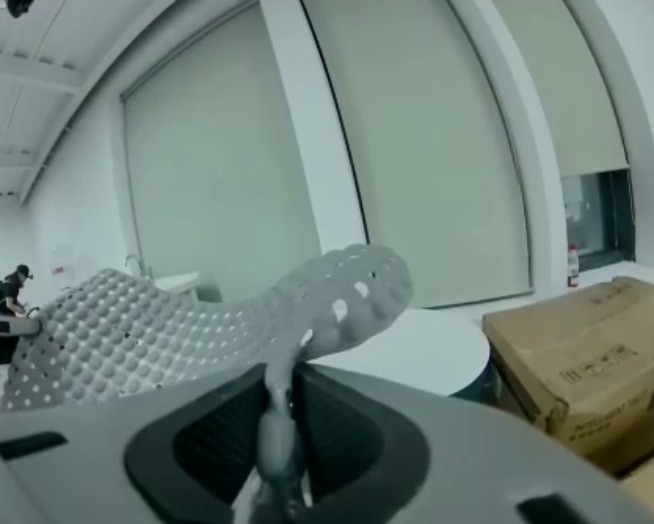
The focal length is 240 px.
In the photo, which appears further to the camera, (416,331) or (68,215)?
(68,215)

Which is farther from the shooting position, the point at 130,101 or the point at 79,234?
the point at 79,234

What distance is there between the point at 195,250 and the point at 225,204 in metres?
0.418

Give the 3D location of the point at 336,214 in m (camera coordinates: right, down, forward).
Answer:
(0.046, -0.217, 1.074)

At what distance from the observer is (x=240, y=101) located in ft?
3.885

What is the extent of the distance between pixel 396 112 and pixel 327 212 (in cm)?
60.5

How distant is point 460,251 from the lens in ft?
3.648

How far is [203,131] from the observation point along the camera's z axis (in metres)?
1.277

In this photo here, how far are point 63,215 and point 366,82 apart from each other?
342.0 centimetres

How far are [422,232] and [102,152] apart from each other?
2507 millimetres

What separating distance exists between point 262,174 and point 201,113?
0.661m

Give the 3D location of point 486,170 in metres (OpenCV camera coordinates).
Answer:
(0.767, -0.414, 1.003)

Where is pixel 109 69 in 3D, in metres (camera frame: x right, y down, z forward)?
(-1.872, -1.752, 1.170)

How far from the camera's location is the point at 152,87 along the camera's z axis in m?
1.283

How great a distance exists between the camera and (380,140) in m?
1.081

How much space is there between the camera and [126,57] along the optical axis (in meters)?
1.106

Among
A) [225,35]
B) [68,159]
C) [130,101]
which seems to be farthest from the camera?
[68,159]

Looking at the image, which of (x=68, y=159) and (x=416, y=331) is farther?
(x=68, y=159)

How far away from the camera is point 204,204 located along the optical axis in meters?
1.384

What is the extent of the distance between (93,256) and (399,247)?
2664mm

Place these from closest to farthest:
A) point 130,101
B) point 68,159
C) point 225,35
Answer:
point 225,35 < point 130,101 < point 68,159

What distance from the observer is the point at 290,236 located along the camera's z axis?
4.254 ft

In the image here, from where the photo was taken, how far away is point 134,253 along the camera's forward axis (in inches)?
60.03
